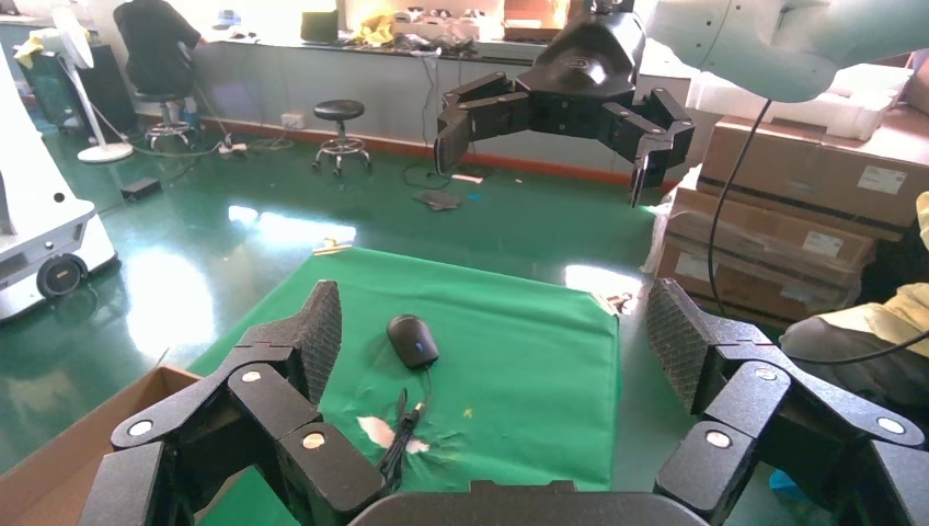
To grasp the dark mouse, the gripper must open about 2.3 inches.
